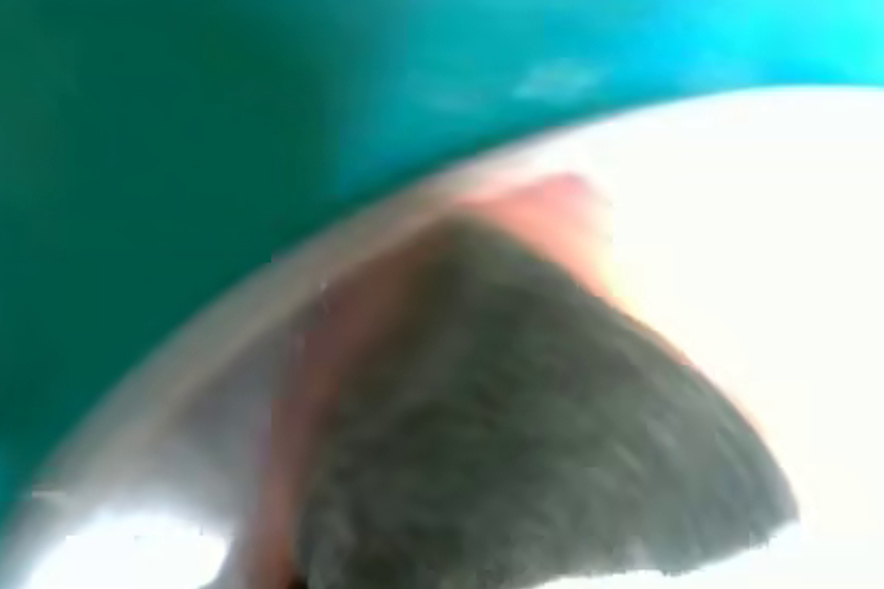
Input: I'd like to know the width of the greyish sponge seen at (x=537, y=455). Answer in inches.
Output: 2.3
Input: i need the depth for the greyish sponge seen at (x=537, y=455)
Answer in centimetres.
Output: 10.1
